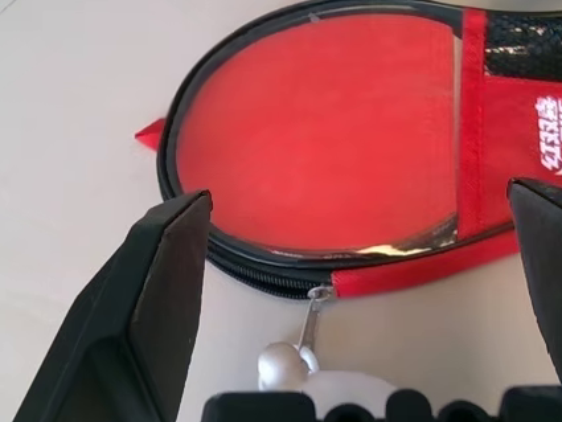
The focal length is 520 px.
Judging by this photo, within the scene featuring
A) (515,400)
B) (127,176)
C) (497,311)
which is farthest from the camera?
(127,176)

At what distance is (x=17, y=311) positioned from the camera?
26.0 centimetres

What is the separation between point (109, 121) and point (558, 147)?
24.5 cm

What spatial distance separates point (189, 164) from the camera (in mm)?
271

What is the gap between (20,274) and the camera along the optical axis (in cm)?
27.1

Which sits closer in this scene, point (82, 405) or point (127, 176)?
point (82, 405)

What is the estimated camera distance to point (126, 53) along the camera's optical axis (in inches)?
13.64

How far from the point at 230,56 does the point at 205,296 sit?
0.464 feet

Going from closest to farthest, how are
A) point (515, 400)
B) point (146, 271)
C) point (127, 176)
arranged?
1. point (515, 400)
2. point (146, 271)
3. point (127, 176)

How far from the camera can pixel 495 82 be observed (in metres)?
0.247

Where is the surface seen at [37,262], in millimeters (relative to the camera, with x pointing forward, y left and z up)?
(272, 121, -25)

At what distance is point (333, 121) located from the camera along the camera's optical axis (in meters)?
0.262

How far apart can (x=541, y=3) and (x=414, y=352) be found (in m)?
0.221

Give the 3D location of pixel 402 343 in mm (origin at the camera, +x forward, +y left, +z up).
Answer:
(210, -49, -53)

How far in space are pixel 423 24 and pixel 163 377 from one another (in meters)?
0.251

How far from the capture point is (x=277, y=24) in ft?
1.001

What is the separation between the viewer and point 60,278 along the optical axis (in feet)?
0.869

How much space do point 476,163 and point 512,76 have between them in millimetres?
55

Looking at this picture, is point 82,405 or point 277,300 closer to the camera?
point 82,405

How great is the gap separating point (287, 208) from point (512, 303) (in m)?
0.105

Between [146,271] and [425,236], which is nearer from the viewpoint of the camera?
[146,271]

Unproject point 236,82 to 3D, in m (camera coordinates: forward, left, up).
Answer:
(0.292, 0.025, 0.072)

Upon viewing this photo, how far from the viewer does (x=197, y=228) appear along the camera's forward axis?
0.116 metres
